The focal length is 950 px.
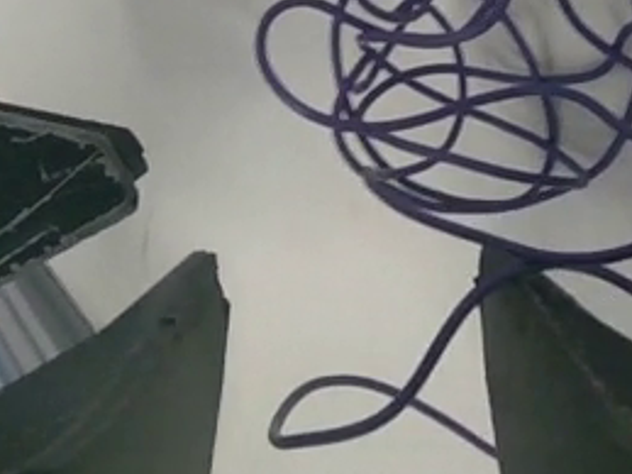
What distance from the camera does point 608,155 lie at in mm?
164

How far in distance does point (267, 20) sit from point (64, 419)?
175 millimetres

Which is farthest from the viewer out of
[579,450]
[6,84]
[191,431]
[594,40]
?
[6,84]

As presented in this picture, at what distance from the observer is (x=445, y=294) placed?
8.21 inches

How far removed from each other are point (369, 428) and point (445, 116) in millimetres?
88

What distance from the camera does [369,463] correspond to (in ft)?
0.808

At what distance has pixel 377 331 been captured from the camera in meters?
0.232

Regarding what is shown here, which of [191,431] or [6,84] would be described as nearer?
[191,431]

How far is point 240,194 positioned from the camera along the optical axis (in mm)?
274

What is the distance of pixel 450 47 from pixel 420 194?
33 millimetres

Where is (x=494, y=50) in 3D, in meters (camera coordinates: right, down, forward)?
(0.035, -0.036, 0.181)

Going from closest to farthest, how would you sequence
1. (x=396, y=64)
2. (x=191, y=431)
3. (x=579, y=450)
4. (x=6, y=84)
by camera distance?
(x=579, y=450) → (x=191, y=431) → (x=396, y=64) → (x=6, y=84)

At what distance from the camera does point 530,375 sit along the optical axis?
110 mm

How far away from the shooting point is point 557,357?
97 mm

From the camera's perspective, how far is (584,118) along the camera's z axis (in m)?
0.167

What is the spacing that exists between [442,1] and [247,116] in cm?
8.7

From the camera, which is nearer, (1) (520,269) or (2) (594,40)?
(1) (520,269)

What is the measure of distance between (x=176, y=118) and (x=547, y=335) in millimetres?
213

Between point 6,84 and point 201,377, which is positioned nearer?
point 201,377

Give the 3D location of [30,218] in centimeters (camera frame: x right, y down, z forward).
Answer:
(-4.1, -0.3, 13.9)

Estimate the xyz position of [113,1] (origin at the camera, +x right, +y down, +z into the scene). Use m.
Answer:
(-0.068, -0.080, 0.321)

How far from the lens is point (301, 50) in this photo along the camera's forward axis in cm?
23.5

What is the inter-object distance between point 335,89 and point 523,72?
61mm
